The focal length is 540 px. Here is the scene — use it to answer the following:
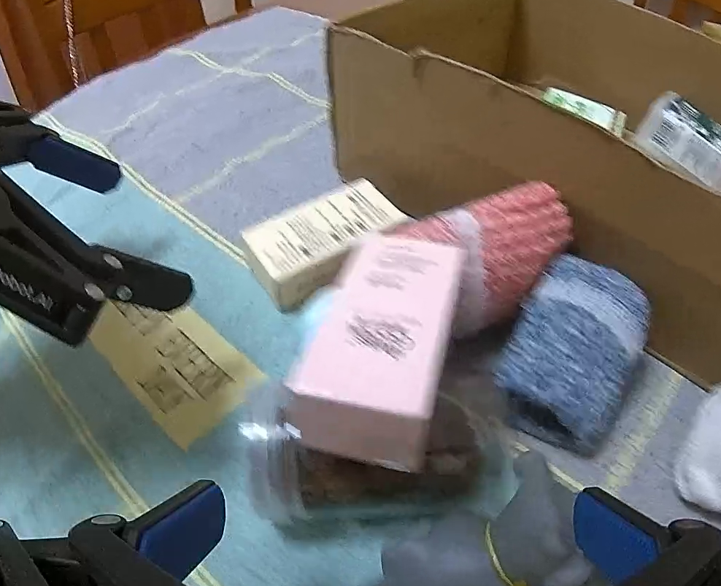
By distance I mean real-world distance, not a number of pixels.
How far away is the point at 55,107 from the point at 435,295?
47.6 cm

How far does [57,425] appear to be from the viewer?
23.0 centimetres

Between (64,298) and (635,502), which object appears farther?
(635,502)

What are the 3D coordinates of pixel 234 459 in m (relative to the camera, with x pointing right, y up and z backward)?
(-0.054, -0.069, -0.219)

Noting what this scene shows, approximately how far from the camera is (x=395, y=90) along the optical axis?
25.8cm

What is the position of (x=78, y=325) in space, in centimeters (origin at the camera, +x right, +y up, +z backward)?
(-8.4, -0.7, -14.5)

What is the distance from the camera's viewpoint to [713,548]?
67 millimetres

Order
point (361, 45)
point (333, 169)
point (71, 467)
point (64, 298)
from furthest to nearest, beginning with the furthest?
point (333, 169), point (361, 45), point (71, 467), point (64, 298)

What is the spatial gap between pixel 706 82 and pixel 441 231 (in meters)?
0.273

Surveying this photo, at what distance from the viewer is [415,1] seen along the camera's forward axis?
0.302 m

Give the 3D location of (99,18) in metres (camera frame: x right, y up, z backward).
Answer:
(-0.415, 0.444, -0.710)

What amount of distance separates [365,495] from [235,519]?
0.201 ft

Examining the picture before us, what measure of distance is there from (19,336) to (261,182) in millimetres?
179

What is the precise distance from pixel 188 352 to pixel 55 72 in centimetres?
70.7

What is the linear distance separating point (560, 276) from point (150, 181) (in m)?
0.278

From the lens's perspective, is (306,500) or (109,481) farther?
(109,481)

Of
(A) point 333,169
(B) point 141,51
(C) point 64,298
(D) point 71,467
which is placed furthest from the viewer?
(B) point 141,51

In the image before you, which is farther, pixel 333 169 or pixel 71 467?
pixel 333 169

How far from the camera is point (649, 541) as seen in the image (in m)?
0.081

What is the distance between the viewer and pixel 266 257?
0.872 ft

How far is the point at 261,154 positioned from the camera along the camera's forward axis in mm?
369

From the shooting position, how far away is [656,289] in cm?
21.5

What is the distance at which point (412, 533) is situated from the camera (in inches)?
7.57
